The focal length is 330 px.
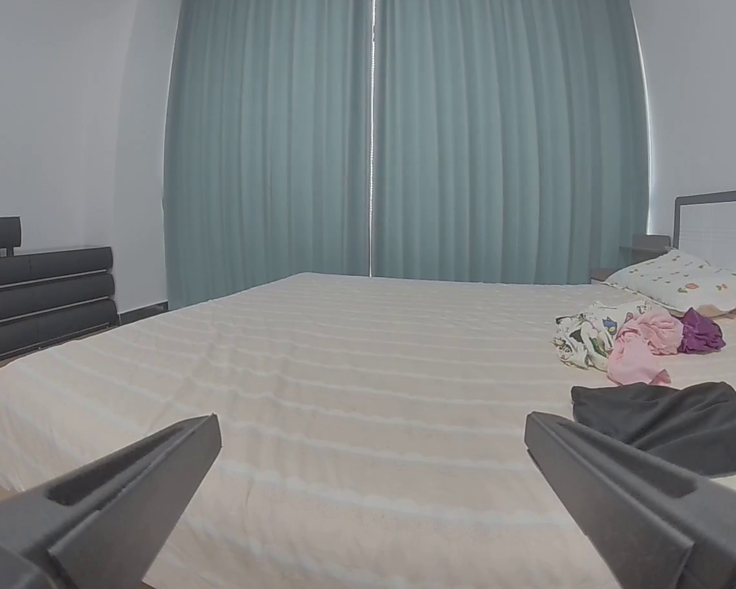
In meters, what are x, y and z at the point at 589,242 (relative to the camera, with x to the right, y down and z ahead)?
(1.305, -0.279, 1.728)

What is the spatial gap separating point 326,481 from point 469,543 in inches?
6.11

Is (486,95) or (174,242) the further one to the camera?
(174,242)

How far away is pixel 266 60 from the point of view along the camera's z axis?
1890mm

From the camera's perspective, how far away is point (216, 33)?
1.919 metres

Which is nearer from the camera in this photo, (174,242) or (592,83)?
(592,83)

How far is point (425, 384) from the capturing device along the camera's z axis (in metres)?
0.562

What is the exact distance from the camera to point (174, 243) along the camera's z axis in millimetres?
2324

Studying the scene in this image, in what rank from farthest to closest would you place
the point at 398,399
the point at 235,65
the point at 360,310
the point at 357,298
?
the point at 235,65, the point at 357,298, the point at 360,310, the point at 398,399

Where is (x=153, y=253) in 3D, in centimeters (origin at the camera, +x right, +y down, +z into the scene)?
(-161.8, -28.2, 224.3)

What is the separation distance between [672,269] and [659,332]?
874 mm

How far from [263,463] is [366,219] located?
1749mm

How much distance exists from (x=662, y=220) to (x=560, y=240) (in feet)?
1.992

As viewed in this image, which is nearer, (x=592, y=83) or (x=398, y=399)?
(x=398, y=399)

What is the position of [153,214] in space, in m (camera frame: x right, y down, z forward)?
(-1.610, -0.567, 2.189)

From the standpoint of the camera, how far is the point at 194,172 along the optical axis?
2.166m

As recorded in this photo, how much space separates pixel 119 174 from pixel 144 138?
1.141ft

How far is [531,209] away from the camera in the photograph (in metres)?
1.757

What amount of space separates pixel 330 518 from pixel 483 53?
2.219 m

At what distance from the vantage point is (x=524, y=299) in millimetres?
1221

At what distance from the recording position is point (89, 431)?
35.2cm

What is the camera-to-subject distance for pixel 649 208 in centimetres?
158.5

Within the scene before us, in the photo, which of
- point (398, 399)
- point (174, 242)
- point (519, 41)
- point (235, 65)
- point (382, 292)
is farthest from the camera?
point (174, 242)
